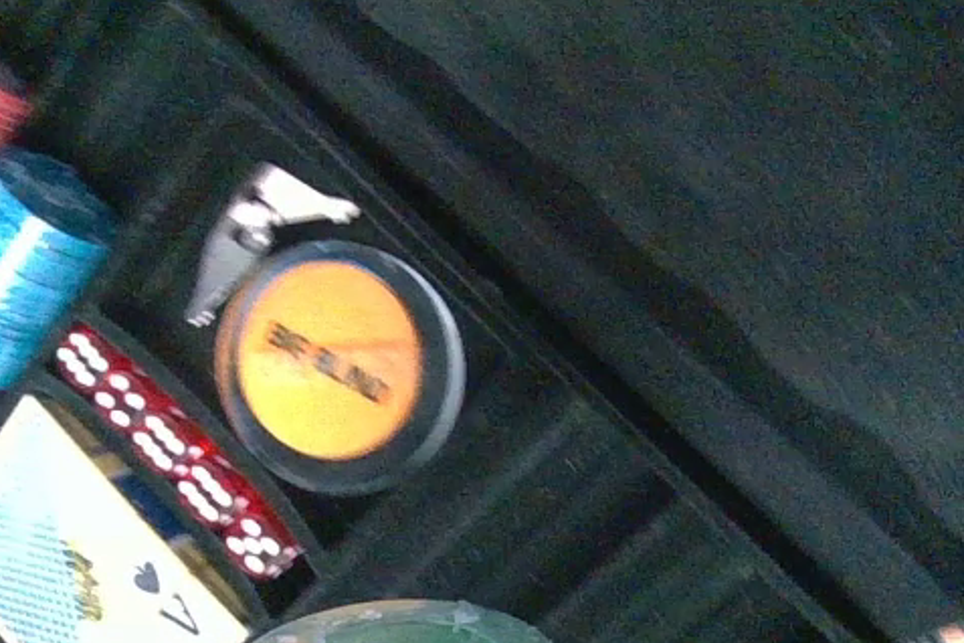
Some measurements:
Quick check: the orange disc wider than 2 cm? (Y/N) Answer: Y.
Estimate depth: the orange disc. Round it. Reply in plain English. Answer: Judging by eye, the orange disc is 20 cm from the camera.
